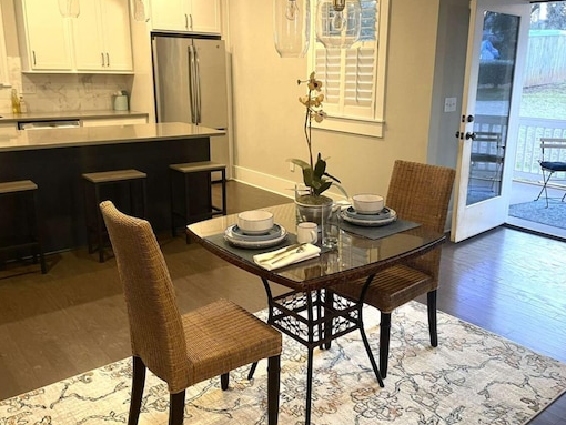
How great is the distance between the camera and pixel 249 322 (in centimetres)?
216

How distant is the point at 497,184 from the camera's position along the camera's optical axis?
4909 millimetres

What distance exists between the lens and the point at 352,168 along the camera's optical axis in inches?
205

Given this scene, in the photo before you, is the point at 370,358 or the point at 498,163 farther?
the point at 498,163

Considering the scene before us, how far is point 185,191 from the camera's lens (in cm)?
459

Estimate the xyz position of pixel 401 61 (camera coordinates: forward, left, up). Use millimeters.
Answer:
(4487, -1035, 1322)

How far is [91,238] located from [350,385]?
2739mm

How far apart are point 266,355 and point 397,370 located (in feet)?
2.99

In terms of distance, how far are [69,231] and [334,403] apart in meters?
2.96

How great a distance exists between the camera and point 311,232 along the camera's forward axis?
216 centimetres

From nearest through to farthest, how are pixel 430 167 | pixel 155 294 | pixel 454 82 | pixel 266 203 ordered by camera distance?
1. pixel 155 294
2. pixel 430 167
3. pixel 454 82
4. pixel 266 203

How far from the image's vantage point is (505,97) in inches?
186

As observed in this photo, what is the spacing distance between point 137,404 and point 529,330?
2277 millimetres

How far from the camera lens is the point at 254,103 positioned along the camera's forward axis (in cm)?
648

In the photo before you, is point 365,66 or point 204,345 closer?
point 204,345

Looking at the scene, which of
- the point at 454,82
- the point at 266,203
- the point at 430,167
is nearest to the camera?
the point at 430,167

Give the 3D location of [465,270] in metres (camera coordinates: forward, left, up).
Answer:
(3.97, -1.42, -0.45)

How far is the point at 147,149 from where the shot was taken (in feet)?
15.4

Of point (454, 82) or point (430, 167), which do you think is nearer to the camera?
point (430, 167)

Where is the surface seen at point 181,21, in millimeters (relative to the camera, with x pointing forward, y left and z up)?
(6258, 1212, 2285)

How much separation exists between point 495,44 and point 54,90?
16.1ft

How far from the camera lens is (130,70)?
21.2 feet

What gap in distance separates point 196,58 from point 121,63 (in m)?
0.94
